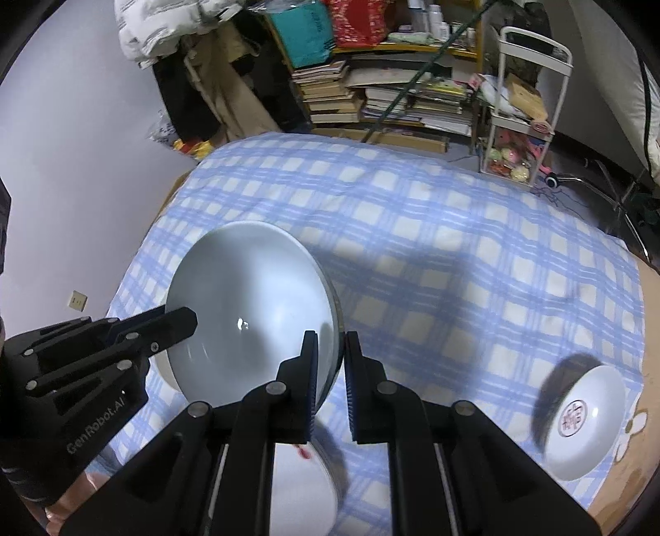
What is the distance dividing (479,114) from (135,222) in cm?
155.5

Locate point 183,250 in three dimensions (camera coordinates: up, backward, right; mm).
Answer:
(37, -360, -233)

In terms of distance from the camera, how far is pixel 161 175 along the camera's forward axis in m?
0.975

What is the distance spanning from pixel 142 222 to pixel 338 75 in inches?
43.10

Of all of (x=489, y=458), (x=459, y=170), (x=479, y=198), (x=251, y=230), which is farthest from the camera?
(x=459, y=170)

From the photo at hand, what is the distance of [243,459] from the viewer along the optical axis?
4.7cm

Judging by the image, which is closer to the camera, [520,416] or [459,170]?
[520,416]

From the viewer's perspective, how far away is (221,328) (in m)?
0.153

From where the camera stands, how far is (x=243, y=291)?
0.515 feet

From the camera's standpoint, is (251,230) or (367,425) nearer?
(367,425)

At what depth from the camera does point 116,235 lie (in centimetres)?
87.9

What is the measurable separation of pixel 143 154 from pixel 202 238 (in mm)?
1183

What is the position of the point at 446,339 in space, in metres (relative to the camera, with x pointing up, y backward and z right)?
(-0.063, -0.218, 0.111)

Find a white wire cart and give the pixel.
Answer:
(524, 115)

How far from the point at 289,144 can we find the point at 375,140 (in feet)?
2.182

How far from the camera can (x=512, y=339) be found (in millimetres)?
199

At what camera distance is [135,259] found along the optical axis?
1.394 ft

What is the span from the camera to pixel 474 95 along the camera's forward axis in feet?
1.993
